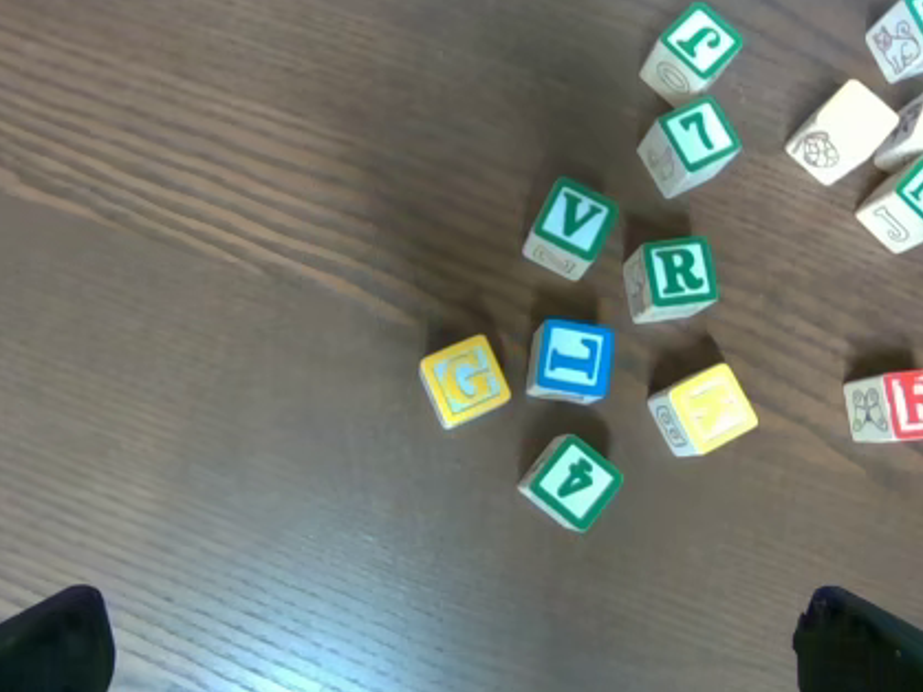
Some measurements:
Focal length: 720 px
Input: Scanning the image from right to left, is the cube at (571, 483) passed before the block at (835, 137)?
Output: no
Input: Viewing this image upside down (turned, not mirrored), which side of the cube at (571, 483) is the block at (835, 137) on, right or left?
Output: left
